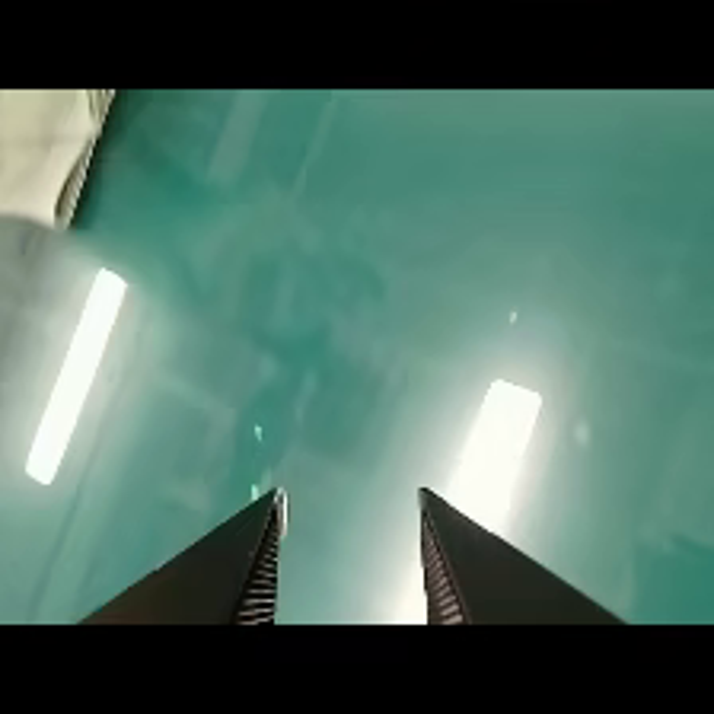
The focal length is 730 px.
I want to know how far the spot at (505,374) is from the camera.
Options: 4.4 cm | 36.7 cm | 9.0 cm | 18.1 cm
36.7 cm
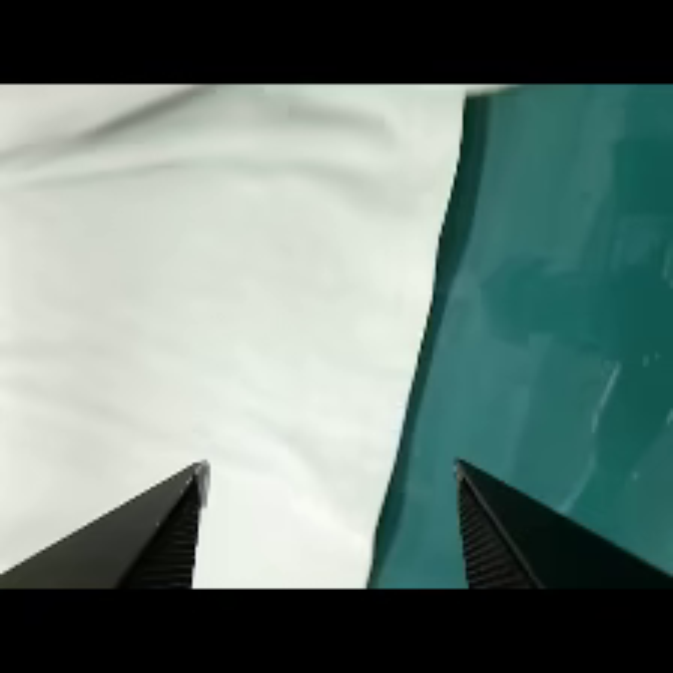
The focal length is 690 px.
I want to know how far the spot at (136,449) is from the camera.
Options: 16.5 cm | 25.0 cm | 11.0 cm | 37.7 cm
37.7 cm
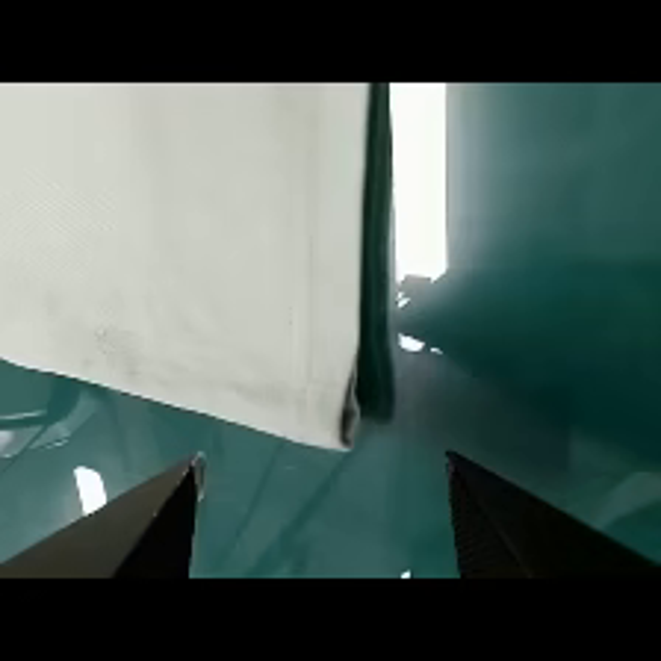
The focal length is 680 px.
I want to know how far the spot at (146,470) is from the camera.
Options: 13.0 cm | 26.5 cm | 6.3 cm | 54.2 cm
26.5 cm
